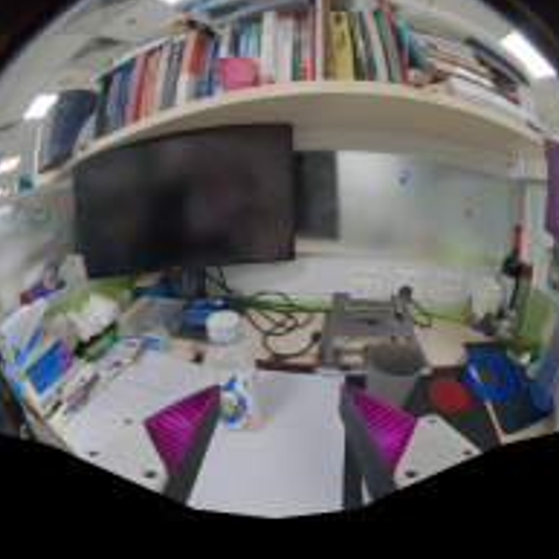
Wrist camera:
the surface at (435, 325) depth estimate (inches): 21.6
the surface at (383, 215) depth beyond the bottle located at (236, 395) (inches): 11.3
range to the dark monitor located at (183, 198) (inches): 20.2
